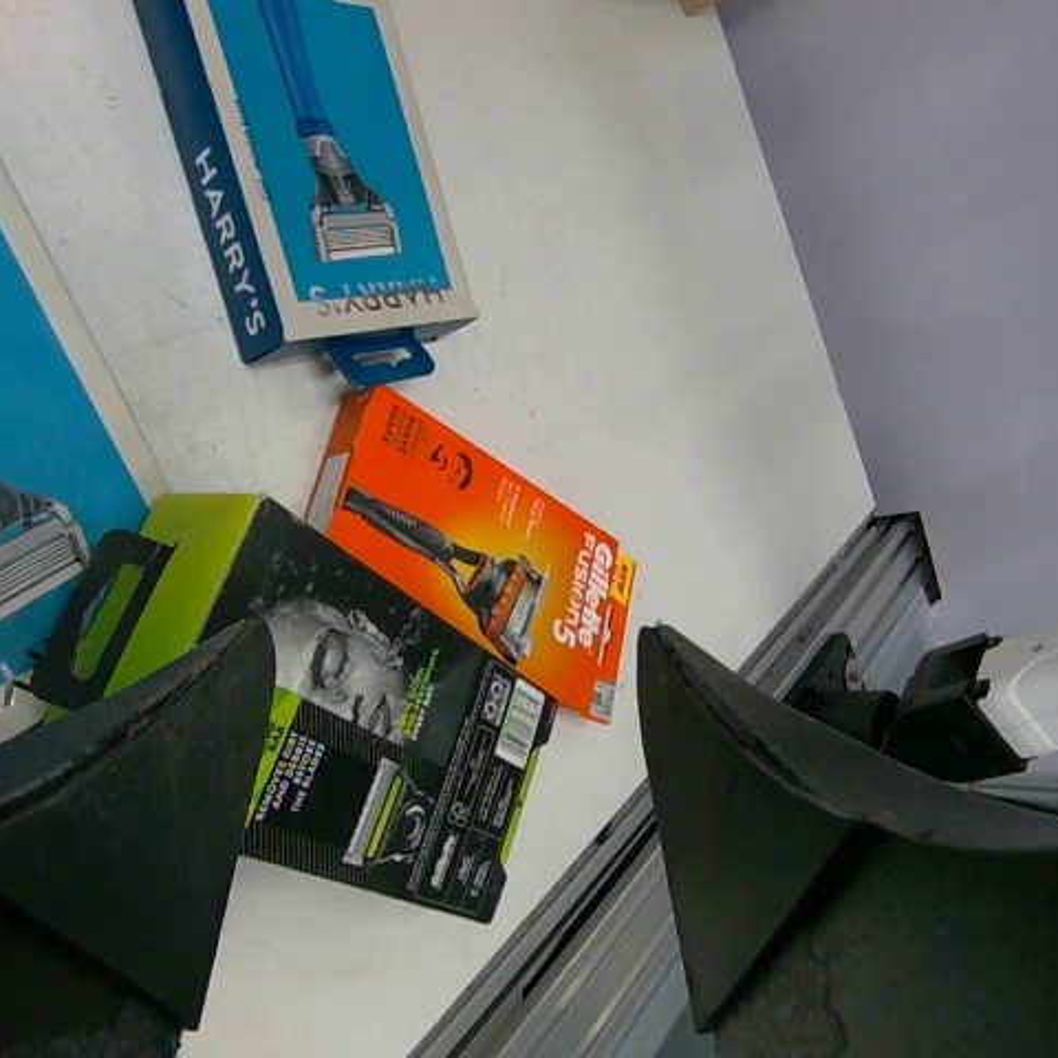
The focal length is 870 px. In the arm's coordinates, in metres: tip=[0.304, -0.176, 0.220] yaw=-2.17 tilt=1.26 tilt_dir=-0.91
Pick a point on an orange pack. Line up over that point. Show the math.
Orange pack: pixel (411, 497)
Going straight down, the gripper lands at: (64, 688)
Offset right in the picture ≈ 0.126 m
Offset up in the picture ≈ 0.091 m
Picture right, in the arm's axes = (cos(yaw), sin(yaw)) = (cos(-2.17), sin(-2.17)) = (-0.564, -0.826)
Picture up, in the arm's axes = (-sin(yaw), cos(yaw)) = (0.826, -0.564)
Move = offset right × picture right + offset up × picture up = 0.126 × (-0.564, -0.826) + 0.091 × (0.826, -0.564) = (0.004, -0.155) m
Target = tip + move = (0.304, -0.176) + (0.004, -0.155) = (0.308, -0.331) m
Distance to move = √(0.004² + (-0.155)²) = 0.155 m
Lined up already (within 0.02 m)? 0.155 ≥ 0.02, so no
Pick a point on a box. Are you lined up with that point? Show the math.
Box: pixel (287, 93)
Going straight down, the gripper lands at: (64, 688)
Offset right in the picture ≈ 0.044 m
Offset up in the picture ≈ 0.243 m
Picture right, in the arm's axes = (cos(yaw), sin(yaw)) = (cos(-2.17), sin(-2.17)) = (-0.564, -0.826)
Picture up, in the arm's axes = (-sin(yaw), cos(yaw)) = (0.826, -0.564)
Move = offset right × picture right + offset up × picture up = 0.044 × (-0.564, -0.826) + 0.243 × (0.826, -0.564) = (0.176, -0.173) m
Target = tip + move = (0.304, -0.176) + (0.176, -0.173) = (0.480, -0.349) m
Distance to move = √(0.176² + (-0.173)²) = 0.247 m
Lined up (within 0.02 m)? 0.247 ≥ 0.02, so no
